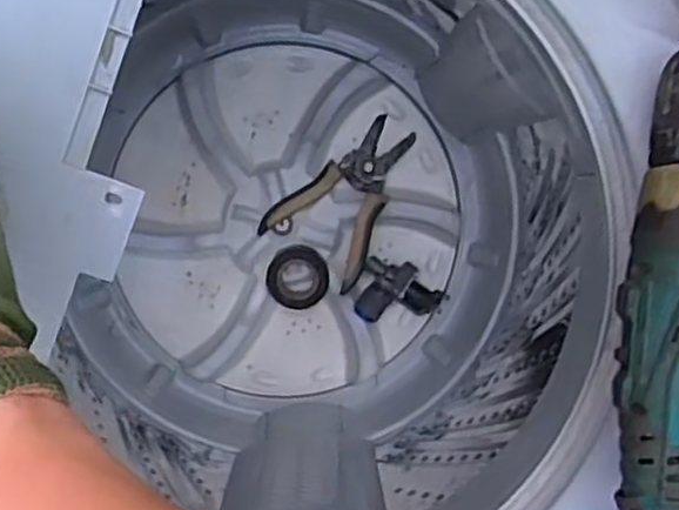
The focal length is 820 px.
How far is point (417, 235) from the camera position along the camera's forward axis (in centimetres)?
78.3

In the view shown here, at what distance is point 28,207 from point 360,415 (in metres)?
0.492

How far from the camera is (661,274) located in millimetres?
320

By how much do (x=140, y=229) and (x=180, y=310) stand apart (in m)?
0.086

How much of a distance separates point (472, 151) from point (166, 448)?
14.71 inches

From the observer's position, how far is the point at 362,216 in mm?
747

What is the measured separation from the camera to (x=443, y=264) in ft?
2.556

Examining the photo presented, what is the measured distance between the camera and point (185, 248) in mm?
772

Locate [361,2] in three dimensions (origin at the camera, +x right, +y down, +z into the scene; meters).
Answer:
(0.018, -0.212, 0.702)

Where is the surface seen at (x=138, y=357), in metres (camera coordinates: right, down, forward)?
(-0.189, 0.097, 0.763)

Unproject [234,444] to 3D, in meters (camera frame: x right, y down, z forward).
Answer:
(-0.094, 0.169, 0.726)

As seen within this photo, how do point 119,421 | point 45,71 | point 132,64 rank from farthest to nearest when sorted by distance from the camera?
point 132,64 > point 119,421 > point 45,71

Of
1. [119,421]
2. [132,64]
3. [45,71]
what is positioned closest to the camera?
[45,71]

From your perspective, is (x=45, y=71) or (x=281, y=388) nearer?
(x=45, y=71)

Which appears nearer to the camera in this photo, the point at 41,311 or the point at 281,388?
the point at 41,311

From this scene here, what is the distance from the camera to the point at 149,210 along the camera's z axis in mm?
770

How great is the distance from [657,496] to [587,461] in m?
0.077

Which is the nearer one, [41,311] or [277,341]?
[41,311]

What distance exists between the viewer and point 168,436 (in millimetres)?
681

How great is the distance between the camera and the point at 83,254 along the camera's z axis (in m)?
0.353

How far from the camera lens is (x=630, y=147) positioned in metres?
0.368

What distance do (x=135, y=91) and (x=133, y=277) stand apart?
173 mm

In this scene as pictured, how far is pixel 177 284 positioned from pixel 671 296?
21.29 inches
